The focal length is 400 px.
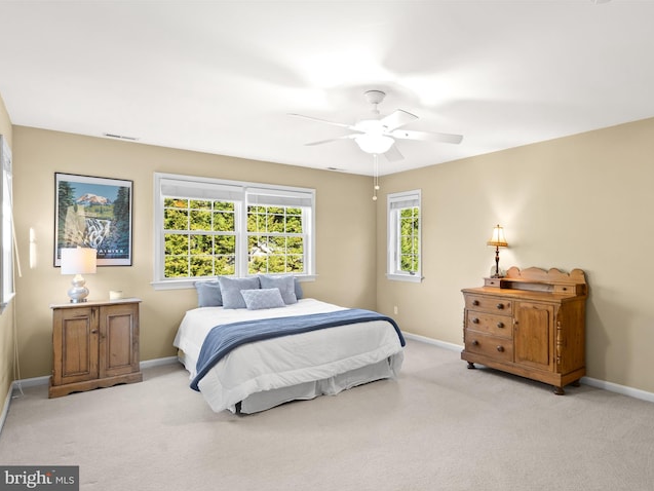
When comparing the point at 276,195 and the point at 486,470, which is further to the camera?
the point at 276,195

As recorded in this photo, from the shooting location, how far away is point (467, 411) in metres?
3.38

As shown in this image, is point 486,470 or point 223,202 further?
point 223,202

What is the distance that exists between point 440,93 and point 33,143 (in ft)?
12.9

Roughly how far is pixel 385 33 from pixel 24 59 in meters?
2.28

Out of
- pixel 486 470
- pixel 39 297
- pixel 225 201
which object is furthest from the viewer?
pixel 225 201

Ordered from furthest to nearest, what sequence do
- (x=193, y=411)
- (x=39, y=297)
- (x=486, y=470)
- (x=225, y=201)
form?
(x=225, y=201) > (x=39, y=297) > (x=193, y=411) > (x=486, y=470)

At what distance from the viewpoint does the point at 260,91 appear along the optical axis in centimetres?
305

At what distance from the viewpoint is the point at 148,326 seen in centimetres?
462

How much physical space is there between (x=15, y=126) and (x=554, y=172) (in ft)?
18.3

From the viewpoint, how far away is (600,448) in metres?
2.77

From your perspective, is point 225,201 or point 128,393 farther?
point 225,201

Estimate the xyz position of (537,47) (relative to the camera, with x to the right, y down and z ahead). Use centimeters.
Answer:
(125, -118, 236)

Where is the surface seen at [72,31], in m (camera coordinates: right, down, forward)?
(-1.43, -1.20, 2.22)

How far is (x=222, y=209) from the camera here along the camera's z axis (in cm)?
525

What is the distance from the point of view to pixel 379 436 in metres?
2.93

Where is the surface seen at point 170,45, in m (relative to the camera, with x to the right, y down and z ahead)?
(-0.93, -1.19, 2.37)

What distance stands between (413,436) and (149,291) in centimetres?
331

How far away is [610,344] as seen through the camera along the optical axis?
3911 millimetres

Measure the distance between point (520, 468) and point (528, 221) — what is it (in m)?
2.90

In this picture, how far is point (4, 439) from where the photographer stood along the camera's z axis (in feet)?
9.31

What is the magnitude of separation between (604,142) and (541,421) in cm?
275

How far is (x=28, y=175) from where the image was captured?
395 cm
